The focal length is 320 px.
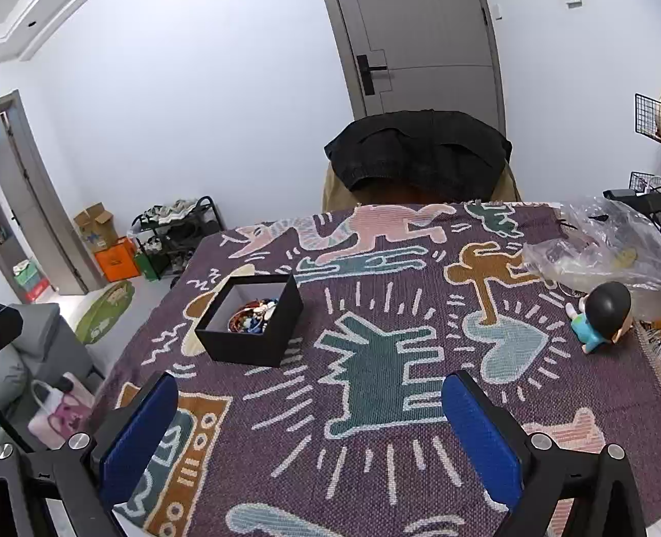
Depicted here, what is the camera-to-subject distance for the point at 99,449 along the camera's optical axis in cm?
5.6

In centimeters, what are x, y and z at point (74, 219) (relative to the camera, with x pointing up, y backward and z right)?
(47.1, -206.8, -222.2)

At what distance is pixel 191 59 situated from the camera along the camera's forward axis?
145.4 cm

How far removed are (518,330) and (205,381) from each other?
15.96 inches

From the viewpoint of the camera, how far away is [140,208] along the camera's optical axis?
2093 millimetres

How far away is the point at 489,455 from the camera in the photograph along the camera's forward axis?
70 millimetres

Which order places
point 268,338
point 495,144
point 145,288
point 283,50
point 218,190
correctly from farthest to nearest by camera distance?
point 145,288, point 218,190, point 283,50, point 495,144, point 268,338

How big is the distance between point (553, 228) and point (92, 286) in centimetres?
324.7

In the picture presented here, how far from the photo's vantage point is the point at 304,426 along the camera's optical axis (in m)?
0.30

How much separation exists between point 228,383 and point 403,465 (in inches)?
9.15

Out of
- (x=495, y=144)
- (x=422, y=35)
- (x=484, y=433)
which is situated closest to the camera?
(x=484, y=433)

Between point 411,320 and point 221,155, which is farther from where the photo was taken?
point 221,155

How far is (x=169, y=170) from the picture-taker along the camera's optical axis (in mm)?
1902

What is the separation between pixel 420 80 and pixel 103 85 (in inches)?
82.28

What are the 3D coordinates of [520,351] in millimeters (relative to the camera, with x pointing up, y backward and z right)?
(-93, -311, 224)

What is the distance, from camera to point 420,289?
0.44m

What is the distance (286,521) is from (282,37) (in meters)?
1.92

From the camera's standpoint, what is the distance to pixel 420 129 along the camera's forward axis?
754 millimetres

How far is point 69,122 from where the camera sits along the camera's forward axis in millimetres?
1647

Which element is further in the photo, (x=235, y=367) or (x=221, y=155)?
(x=221, y=155)

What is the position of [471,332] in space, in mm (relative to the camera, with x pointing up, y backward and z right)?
(-76, -355, 174)

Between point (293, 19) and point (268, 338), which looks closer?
point (268, 338)

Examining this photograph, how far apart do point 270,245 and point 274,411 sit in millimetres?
383
